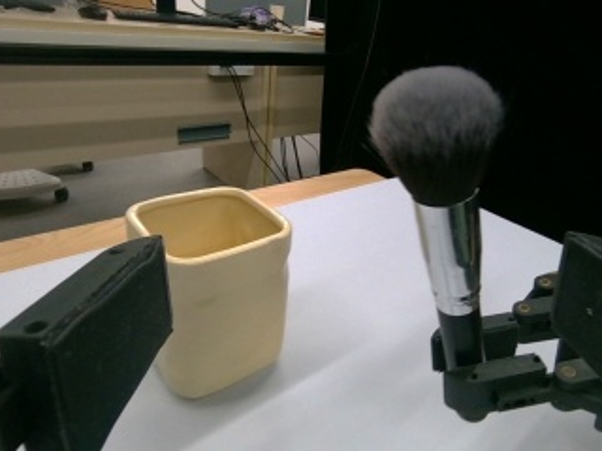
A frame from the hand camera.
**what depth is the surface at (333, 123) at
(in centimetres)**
Looking through the camera, the surface at (333, 123) is about 149.3 cm away.

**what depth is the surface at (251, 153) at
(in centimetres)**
Looking through the camera, the surface at (251, 153) is about 182.3 cm away.

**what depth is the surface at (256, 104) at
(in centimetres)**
Looking through the camera, the surface at (256, 104) is about 163.1 cm away.

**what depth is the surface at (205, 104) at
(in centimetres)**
Looking through the camera, the surface at (205, 104) is about 151.8 cm away.

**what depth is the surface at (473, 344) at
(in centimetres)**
Looking through the camera, the surface at (473, 344) is about 16.7 cm away.

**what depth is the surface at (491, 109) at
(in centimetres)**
Looking through the camera, the surface at (491, 109) is about 10.8 cm away.

